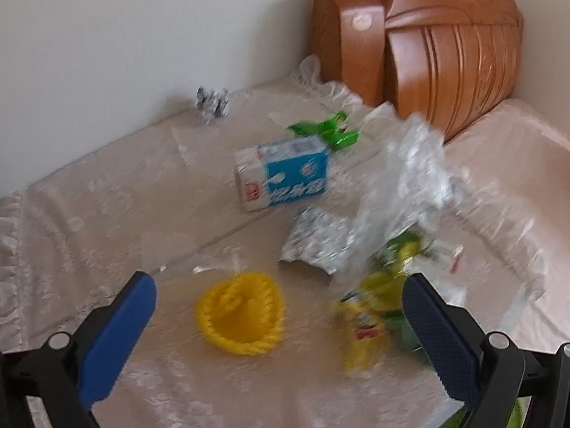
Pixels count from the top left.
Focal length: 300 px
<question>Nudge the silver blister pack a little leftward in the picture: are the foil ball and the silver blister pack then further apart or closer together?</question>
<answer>Closer together</answer>
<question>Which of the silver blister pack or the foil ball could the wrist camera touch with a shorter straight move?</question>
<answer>The silver blister pack</answer>
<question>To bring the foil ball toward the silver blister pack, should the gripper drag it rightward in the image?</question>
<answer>Yes</answer>
